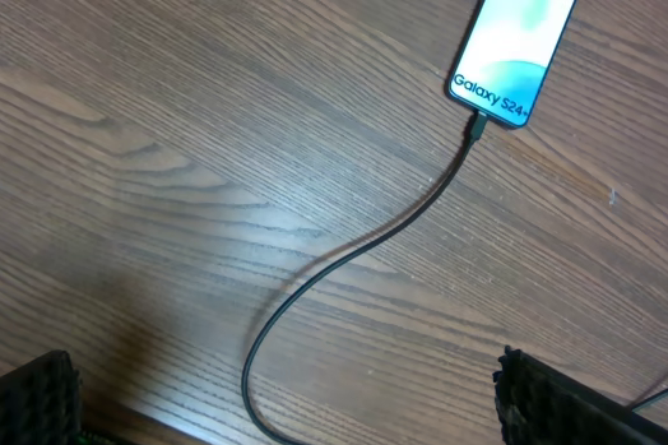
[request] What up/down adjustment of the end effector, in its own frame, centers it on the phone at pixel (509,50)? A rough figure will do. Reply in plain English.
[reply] In the end effector's frame, the vertical correction needed to align with the phone at pixel (509,50) is 6 centimeters up.
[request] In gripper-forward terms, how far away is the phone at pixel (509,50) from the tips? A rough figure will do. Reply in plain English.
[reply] To be level with the phone at pixel (509,50), the gripper must still advance 30 centimeters.
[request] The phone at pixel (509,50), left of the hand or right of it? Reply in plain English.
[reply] Relative to the end effector, the phone at pixel (509,50) falls on the right.
